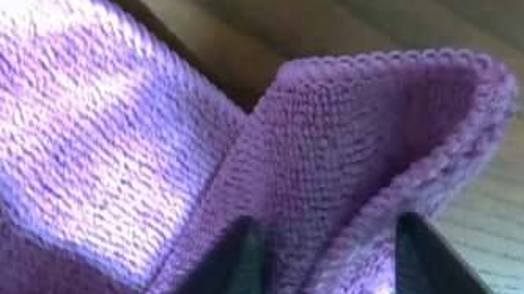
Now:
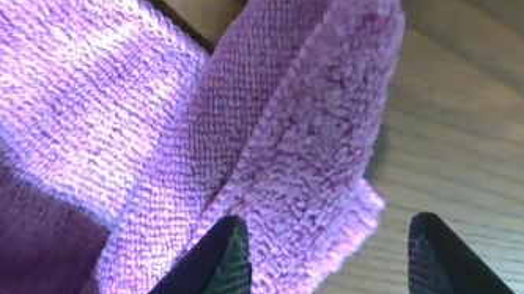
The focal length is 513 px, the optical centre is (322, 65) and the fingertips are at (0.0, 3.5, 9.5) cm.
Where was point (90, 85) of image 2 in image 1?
[97, 134]
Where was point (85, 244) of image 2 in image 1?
out of view
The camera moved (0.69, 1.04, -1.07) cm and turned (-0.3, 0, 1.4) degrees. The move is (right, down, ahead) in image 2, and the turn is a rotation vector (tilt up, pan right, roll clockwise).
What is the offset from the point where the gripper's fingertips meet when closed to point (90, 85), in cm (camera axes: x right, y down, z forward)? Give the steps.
Match in image 1: (97, 134)
Lens distortion: small
Corrected for the turn = (97, 134) rotated by (0.3, 0, -1.4) degrees = (99, 137)
Shift in y = 137 - 85 = 52 px
Pixels from centre = 137 - 65 = 72 px
Depth = (focal length * move down - pixels from centre * move ahead) / shift = (513 * 1.04 - 72 * (-1.07)) / 52 = (533.52 - (-77.04)) / 52 = 610.56 / 52 = 11.7 cm
Right of the camera = (x - centre x) * depth / focal length = (90 - 322) * 11.7 / 513 = -5.3 cm
Down from the camera = (y - centre y) * depth / focal length = (85 - 65) * 11.7 / 513 = 0.5 cm
Offset = (right, down, depth) - fingertips = (-5.3, 0.5, 11.7) - (0.0, 3.5, 9.5) = (-5.3, -3.0, 2.2) cm
If I closed now, would that point be between the fingertips? no
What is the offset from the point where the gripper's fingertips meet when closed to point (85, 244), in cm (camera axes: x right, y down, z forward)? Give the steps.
Match in image 1: out of view, so can't triangulate
Estimated depth: about 12.8 cm
Right of the camera = (x - centre x) * depth / focal length = (85 - 322) * 12.8 / 513 = -5.9 cm
Down from the camera = (y - centre y) * depth / focal length = (244 - 65) * 12.8 / 513 = 4.5 cm
Offset = (right, down, depth) - fingertips = (-5.9, 4.5, 12.8) - (0.0, 3.5, 9.5) = (-5.9, 1.0, 3.3) cm
If I closed now, would that point be between the fingertips? no
